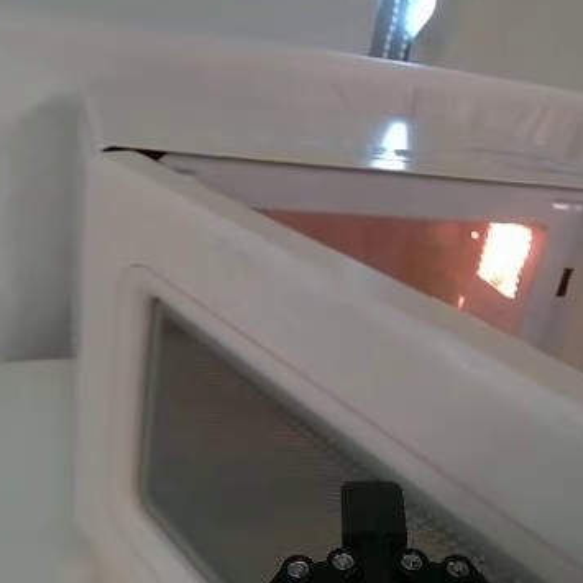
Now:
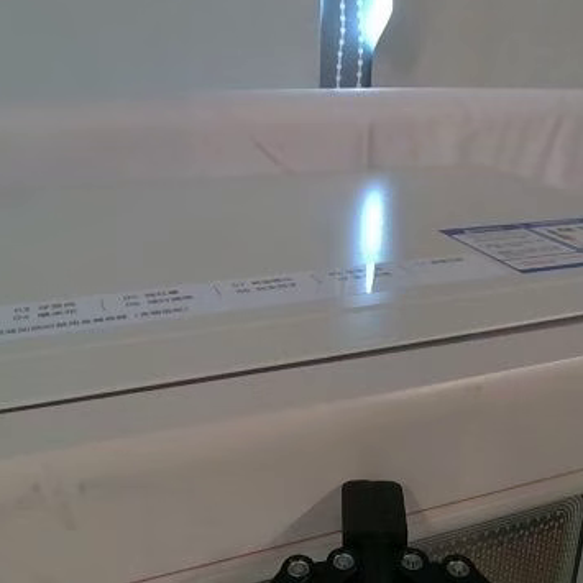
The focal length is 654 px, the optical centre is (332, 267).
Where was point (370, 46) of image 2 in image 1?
[412, 34]
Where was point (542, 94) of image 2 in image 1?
[537, 88]
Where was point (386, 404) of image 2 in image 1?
[452, 191]
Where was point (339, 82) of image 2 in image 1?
[385, 57]
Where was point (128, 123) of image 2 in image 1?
[260, 62]
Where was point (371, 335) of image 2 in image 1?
[441, 172]
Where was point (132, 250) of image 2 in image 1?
[298, 129]
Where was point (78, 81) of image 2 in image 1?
[193, 27]
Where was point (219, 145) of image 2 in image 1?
[314, 87]
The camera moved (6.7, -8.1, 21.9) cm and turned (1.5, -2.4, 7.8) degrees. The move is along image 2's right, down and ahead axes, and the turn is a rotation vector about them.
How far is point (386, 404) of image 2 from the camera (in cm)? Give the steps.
Same point in image 1: (452, 191)
Lens distortion: small
Corrected for the turn = (452, 191) rotated by (-1.5, 2.4, -7.8) degrees = (470, 190)
Disparity in y = 190 - 404 = -214 px
Pixels from centre = 190 - 267 = -77 px
Depth = (focal length * move down - pixels from centre * move ahead) / disparity = (654 * (-8.1) - (-77) * 21.9) / (-214) = (-5297.4 - (-1686.3)) / (-214) = -3611.1 / (-214) = 16.9 cm
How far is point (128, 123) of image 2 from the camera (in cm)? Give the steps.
Same point in image 1: (260, 62)
Lens distortion: small
Corrected for the turn = (260, 62) rotated by (-1.5, 2.4, -7.8) degrees = (262, 91)
Disparity in x = 262 - 128 = 134 px
Pixels from centre = 262 - 332 = -70 px
Depth = (focal length * move right - pixels from centre * move ahead) / disparity = (654 * 6.7 - (-70) * 21.9) / 134 = (4381.8 - (-1533)) / 134 = 5914.8 / 134 = 44.1 cm
